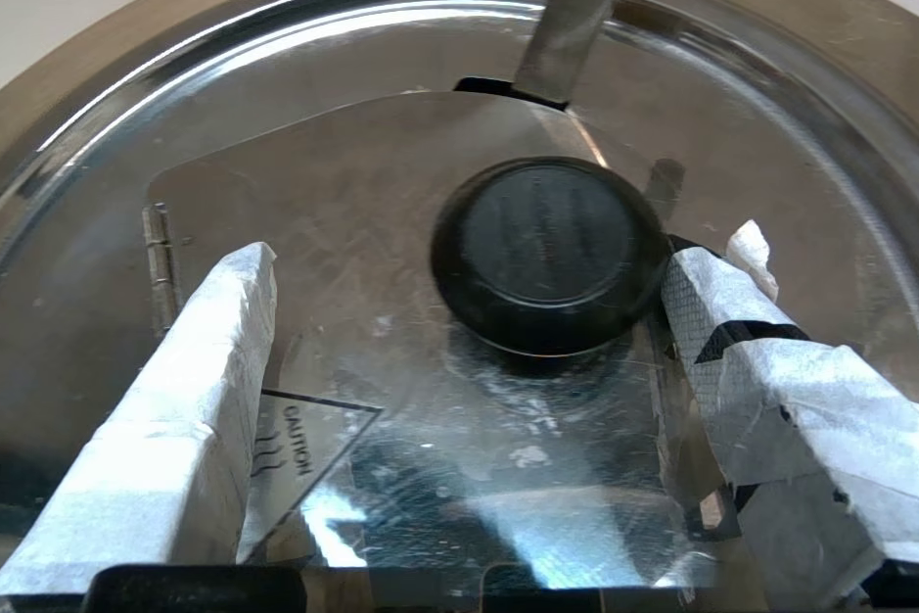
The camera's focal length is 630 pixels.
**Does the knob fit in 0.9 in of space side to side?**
No.

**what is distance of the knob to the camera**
Looks like 4.3 in.

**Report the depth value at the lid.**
It's roughly 5.7 in from the lens.

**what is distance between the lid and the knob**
2.0 in or so.

